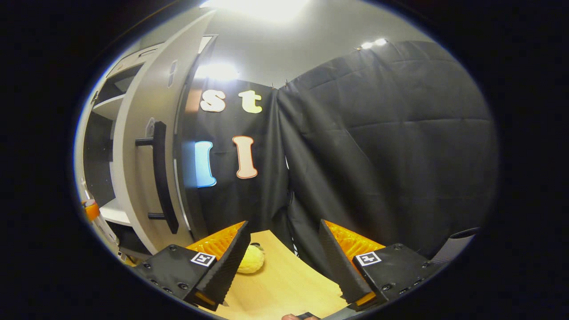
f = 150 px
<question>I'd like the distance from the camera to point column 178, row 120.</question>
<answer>I'd estimate 25.2 cm.</answer>
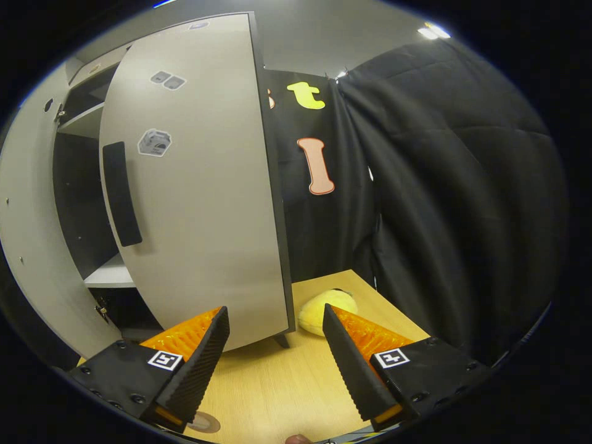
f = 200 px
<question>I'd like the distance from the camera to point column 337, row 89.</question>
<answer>I'd estimate 94.9 cm.</answer>
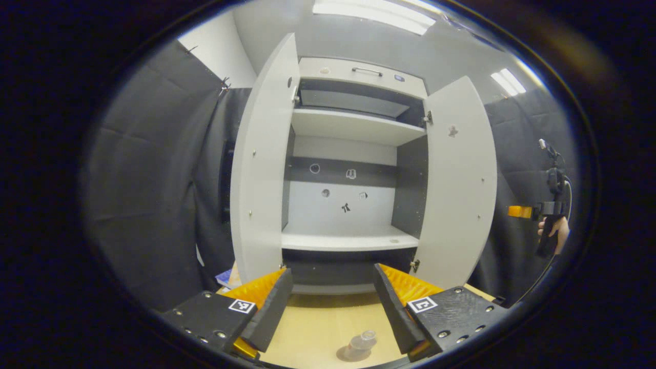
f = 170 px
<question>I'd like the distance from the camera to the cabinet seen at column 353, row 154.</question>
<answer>I'd estimate 76.1 cm.</answer>
